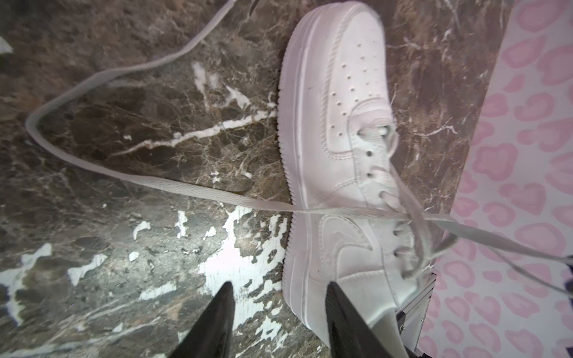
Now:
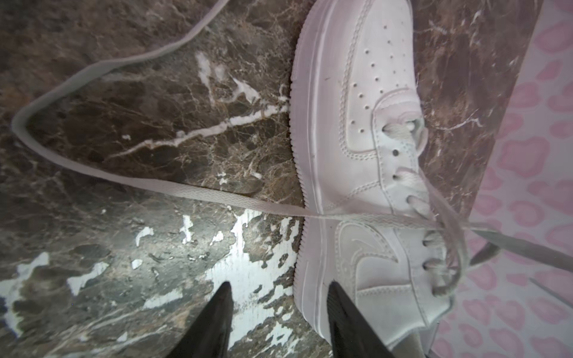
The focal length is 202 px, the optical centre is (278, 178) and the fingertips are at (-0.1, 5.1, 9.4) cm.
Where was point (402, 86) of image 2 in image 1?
[374, 96]
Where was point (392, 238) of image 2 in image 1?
[367, 229]
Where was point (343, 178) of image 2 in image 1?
[325, 176]
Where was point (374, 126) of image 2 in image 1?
[350, 130]
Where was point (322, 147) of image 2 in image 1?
[306, 148]
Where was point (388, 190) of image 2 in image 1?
[363, 186]
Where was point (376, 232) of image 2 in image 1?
[353, 224]
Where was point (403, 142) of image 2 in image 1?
[375, 144]
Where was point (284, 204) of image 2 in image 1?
[273, 201]
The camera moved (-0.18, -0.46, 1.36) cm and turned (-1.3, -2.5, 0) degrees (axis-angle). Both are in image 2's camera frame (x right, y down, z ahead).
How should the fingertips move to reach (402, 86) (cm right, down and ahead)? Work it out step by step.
Same point in image 1: (374, 96)
Lens distortion: small
Without the rotation = (374, 96) rotated by (1.3, 2.5, 0) degrees = (386, 89)
Disparity in x = 386 − 402 = -16 px
Pixels from centre = 386 − 278 = 108 px
Depth = (focal length × move right − pixels from centre × move ahead) ÷ disparity = (202 × (-0.18) − 108 × 1.36) ÷ (-16) = (-36.36 − 146.88) ÷ (-16) = -183.24 ÷ (-16) = 11.5 cm
Right of the camera ≈ 7.1 cm
Down from the camera ≈ -4.9 cm
From the fingertips = (right, down, depth) − fingertips = (7.1, -4.9, 11.5) − (-0.1, 5.1, 9.4) = (7.2, -10.0, 2.1) cm
Between the fingers? no
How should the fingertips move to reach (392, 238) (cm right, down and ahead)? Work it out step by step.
Same point in image 1: (367, 229)
Lens distortion: small
Without the rotation = (367, 229) rotated by (1.3, 2.5, 0) degrees = (377, 225)
Disparity in x = 377 − 392 = -15 px
Pixels from centre = 377 − 278 = 99 px
Depth = (focal length × move right − pixels from centre × move ahead) ÷ disparity = (202 × (-0.18) − 99 × 1.36) ÷ (-15) = (-36.36 − 134.64) ÷ (-15) = -171 ÷ (-15) = 11.4 cm
Right of the camera ≈ 6.5 cm
Down from the camera ≈ 3.1 cm
From the fingertips = (right, down, depth) − fingertips = (6.5, 3.1, 11.4) − (-0.1, 5.1, 9.4) = (6.6, -2.0, 2.0) cm
Between the fingers? no
